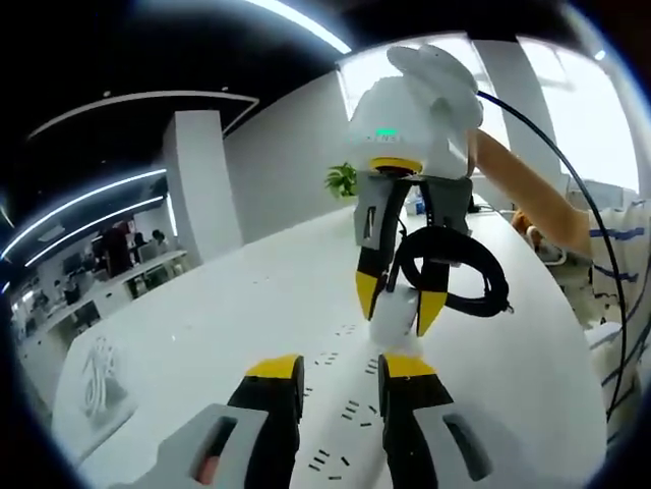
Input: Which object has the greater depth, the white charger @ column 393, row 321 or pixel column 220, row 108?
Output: Looks like pixel column 220, row 108.
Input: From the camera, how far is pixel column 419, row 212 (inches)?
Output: Looks like 37.1 inches.
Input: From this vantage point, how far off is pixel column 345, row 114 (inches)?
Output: 83.9 inches.
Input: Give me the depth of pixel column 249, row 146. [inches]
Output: Around 116.1 inches.
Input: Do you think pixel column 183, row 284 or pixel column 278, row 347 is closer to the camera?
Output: It looks like pixel column 278, row 347 is nearer.
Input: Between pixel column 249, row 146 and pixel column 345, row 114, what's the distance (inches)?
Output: Looks like 67.5 inches.
